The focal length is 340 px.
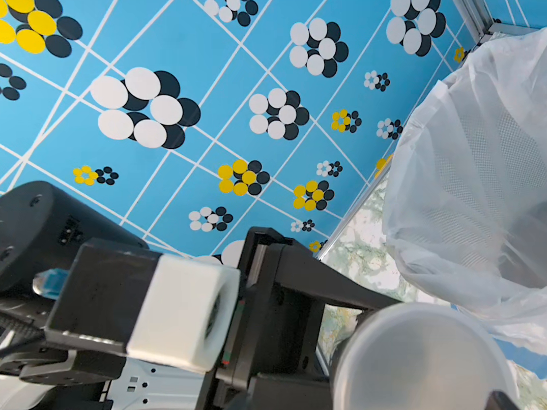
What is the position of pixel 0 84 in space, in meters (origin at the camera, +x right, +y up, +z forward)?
(-0.358, 0.152, 0.585)

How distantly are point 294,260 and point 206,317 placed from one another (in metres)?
0.078

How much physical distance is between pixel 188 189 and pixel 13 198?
505mm

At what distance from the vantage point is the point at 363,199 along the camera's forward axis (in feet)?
2.433

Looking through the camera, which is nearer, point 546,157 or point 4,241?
point 4,241

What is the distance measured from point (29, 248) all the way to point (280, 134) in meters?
0.559

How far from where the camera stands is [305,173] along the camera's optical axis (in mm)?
762

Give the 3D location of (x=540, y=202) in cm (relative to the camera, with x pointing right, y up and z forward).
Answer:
(35.9, 0.4, 39.2)

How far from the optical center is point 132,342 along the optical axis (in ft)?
0.373

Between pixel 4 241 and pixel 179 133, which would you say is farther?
pixel 179 133

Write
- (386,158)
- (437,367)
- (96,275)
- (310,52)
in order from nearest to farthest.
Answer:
(437,367)
(96,275)
(310,52)
(386,158)

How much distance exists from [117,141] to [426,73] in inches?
24.37

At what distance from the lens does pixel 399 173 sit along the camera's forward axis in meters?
0.317

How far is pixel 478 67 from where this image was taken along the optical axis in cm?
29.3

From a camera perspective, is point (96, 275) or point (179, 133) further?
point (179, 133)

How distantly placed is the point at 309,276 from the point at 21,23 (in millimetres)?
566

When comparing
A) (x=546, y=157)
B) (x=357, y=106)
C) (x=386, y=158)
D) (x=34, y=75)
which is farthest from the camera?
(x=386, y=158)

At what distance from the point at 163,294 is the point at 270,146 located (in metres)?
0.615

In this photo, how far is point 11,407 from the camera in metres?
0.418

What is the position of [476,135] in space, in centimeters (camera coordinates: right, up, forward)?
(22.2, 7.2, 33.6)

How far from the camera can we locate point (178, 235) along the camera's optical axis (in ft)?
2.483

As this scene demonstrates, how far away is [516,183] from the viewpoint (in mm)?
378

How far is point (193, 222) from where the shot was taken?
0.751 meters
